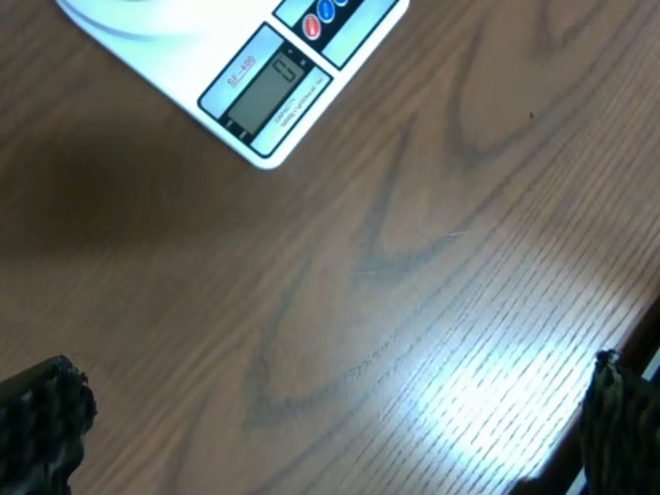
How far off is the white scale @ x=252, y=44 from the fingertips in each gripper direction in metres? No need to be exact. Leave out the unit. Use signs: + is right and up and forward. -0.05, +0.02, +0.26
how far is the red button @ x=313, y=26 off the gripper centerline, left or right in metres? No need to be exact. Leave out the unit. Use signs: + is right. -0.02
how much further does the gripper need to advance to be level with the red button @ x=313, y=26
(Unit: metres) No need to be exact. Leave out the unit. 0.27
